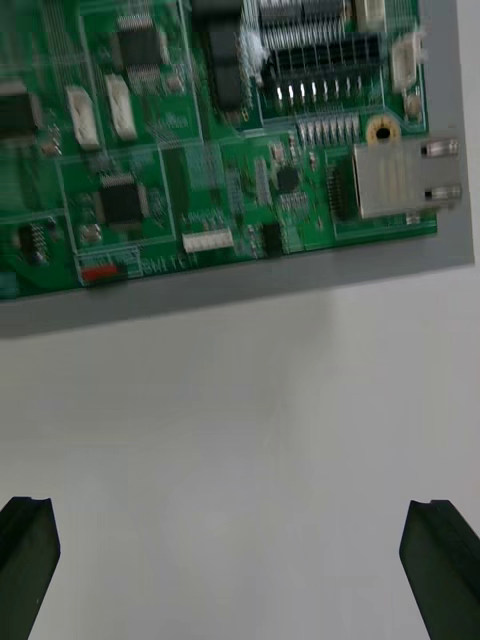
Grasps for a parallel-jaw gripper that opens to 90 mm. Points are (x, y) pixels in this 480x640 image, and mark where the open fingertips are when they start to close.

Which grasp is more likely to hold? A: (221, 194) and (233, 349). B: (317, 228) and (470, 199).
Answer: B

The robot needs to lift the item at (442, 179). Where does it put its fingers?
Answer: [[384, 103], [397, 262]]

